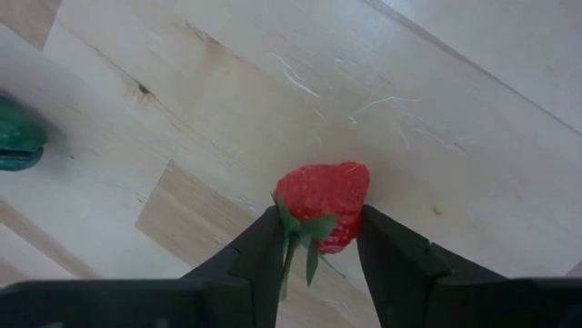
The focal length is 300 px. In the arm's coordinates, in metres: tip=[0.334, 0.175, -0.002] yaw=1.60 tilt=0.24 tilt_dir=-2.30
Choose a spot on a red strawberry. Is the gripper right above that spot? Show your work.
Red strawberry: at (325, 202)
Where the gripper would land: (320, 215)
Offset right in the picture ≈ 0.002 m
Offset up in the picture ≈ 0.009 m
Picture right, in the arm's axes = (cos(yaw), sin(yaw)) = (cos(1.60), sin(1.60)) = (-0.029, 1.000)
Picture up, in the arm's axes = (-sin(yaw), cos(yaw)) = (-1.000, -0.029)
Move = offset right × picture right + offset up × picture up = 0.002 × (-0.029, 1.000) + 0.009 × (-1.000, -0.029) = (-0.009, 0.002) m
Target = tip + move = (0.334, 0.175) + (-0.009, 0.002) = (0.325, 0.177) m
Distance to move = √((-0.009)² + 0.002²) = 0.009 m
Lined up (within 0.02 m)? 0.009 < 0.02, so yes
